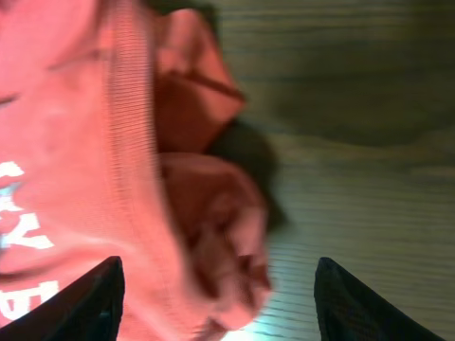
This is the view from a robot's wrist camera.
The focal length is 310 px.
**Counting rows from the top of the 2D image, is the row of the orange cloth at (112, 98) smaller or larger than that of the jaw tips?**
Smaller.

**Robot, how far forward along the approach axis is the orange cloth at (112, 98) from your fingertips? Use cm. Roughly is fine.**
Approximately 6 centimeters.

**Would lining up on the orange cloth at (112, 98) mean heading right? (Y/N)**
N.

